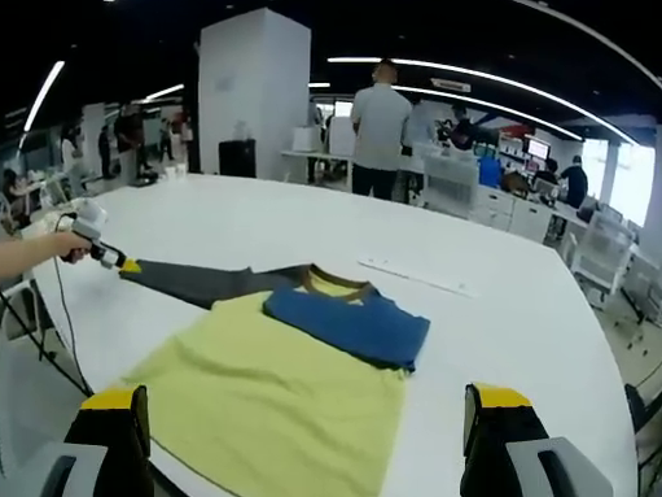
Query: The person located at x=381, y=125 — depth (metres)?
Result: ~1.91 m
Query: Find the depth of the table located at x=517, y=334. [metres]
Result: ~0.44 m
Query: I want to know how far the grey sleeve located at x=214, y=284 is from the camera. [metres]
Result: ~0.52 m
